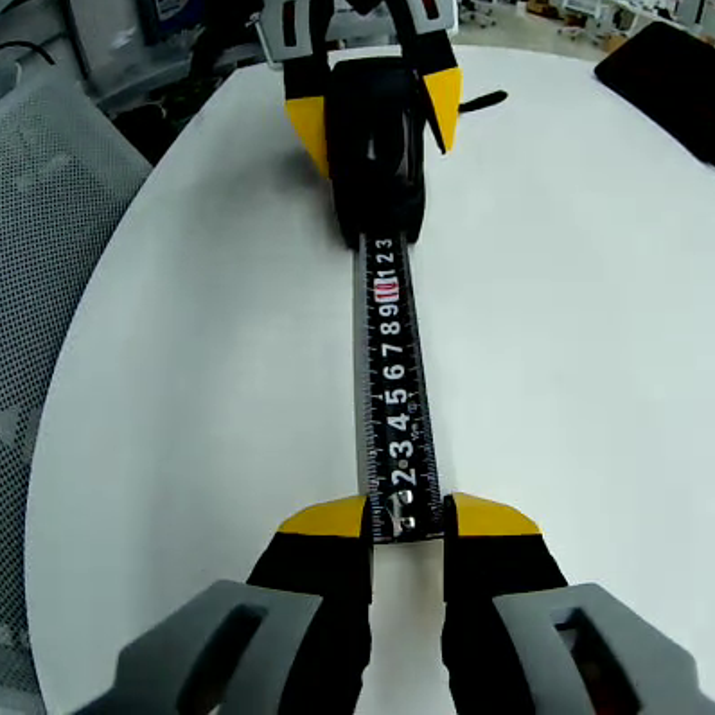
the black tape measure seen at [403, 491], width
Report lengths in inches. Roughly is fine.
1 inch
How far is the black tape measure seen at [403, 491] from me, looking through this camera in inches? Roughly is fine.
Its depth is about 5 inches.
